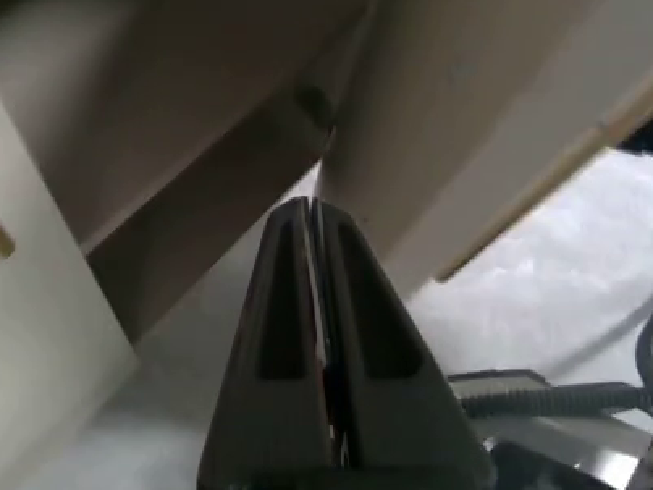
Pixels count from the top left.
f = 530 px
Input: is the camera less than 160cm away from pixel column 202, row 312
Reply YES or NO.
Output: YES.
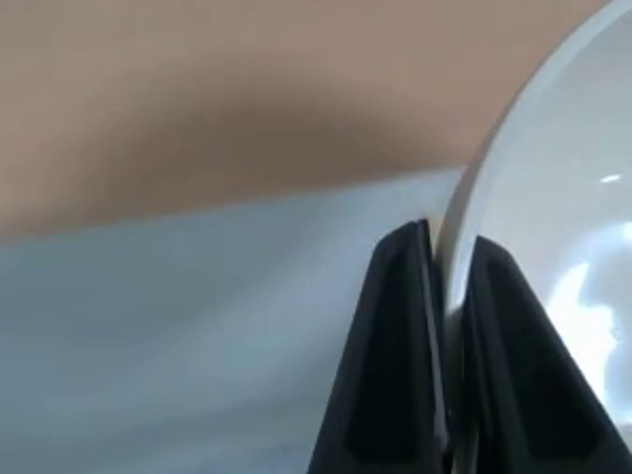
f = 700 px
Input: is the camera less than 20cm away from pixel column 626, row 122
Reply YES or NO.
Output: YES.
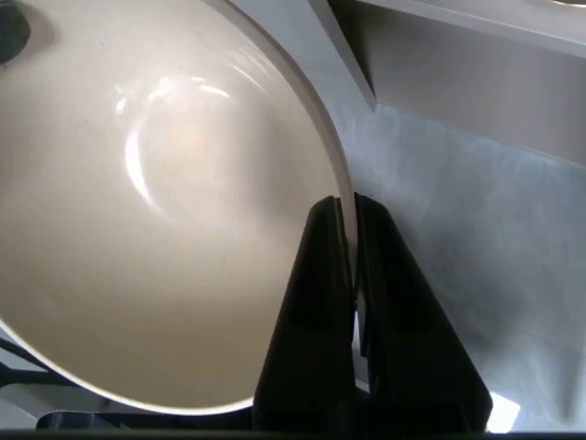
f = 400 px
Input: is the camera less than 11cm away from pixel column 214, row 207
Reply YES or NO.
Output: NO.
